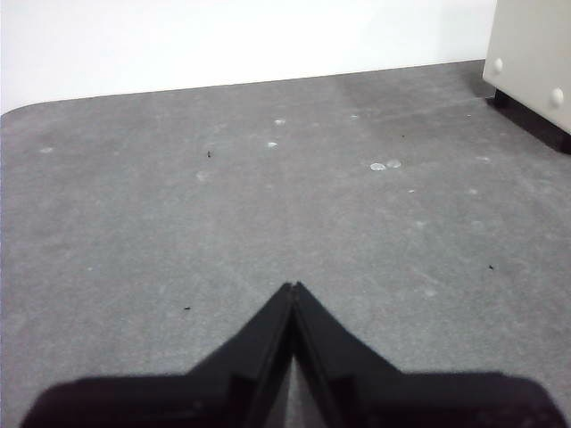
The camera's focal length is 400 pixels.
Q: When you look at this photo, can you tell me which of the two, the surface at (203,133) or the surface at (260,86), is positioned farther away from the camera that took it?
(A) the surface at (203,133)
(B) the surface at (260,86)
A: B
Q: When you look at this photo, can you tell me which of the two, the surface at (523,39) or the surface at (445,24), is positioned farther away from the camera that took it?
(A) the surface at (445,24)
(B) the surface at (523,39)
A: A
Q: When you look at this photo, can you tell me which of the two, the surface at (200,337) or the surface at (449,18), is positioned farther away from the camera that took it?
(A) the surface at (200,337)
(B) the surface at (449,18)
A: B
